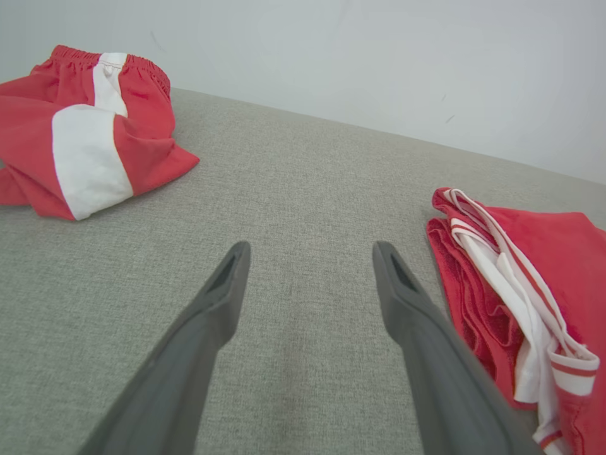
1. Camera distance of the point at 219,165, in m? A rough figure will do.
The camera is 0.27m from the point at 219,165.
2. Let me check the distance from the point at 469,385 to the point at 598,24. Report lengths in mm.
770mm
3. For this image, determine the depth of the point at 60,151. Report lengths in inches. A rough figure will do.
Approximately 7in.
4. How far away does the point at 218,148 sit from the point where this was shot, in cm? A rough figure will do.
Estimated at 29cm.
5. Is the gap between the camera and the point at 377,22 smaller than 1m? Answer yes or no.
Yes.
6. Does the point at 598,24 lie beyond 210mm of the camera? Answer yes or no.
Yes.
